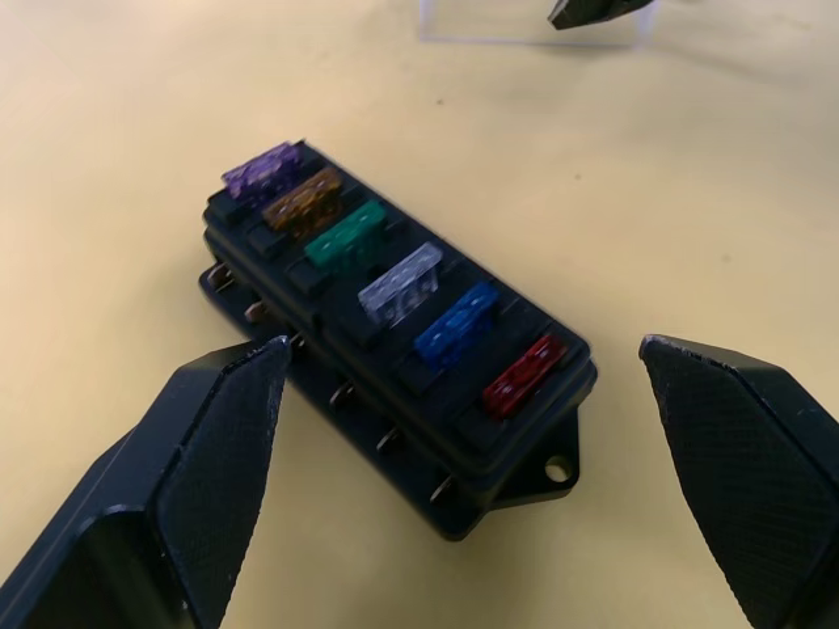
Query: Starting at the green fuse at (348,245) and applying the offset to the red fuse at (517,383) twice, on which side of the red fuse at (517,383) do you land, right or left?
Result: right
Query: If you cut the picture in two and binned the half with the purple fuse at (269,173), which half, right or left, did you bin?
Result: left
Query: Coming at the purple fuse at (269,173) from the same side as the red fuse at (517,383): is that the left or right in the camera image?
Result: right
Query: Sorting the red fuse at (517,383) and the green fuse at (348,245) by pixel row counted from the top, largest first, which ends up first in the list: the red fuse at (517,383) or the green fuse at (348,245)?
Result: the red fuse
